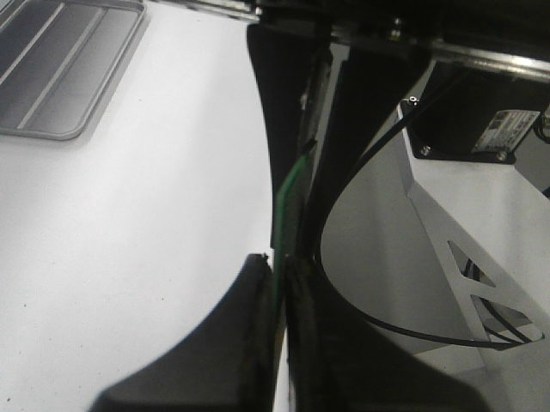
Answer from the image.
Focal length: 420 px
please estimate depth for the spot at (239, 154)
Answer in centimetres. About 37.0 centimetres
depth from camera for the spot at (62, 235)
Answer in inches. About 11.9 inches
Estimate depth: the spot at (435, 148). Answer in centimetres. About 38.0 centimetres
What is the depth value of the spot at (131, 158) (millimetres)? About 355 millimetres
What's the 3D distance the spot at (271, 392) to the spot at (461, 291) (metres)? About 0.373 metres
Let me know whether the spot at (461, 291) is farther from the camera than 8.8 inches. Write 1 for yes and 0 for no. 1
